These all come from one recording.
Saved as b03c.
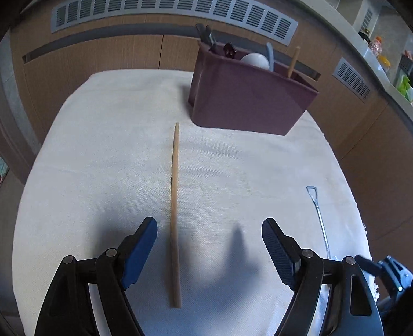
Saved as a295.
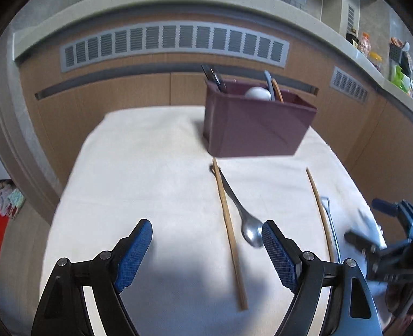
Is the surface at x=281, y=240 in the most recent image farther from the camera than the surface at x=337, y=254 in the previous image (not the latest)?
No
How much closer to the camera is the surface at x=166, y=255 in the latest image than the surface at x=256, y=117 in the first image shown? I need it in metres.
0.077 m
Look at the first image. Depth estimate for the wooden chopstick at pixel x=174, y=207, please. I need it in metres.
~0.150 m
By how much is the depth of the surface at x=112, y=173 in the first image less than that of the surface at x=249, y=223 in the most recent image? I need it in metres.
0.024 m
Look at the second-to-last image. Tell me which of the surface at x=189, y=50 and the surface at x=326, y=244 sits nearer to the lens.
The surface at x=326, y=244
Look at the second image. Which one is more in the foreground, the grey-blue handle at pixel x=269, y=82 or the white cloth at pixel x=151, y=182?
The white cloth
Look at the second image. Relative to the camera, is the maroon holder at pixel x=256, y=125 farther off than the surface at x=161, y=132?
No
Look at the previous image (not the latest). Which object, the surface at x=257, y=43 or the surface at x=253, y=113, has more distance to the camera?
The surface at x=257, y=43
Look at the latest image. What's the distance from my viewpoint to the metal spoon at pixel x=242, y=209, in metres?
~0.192 m
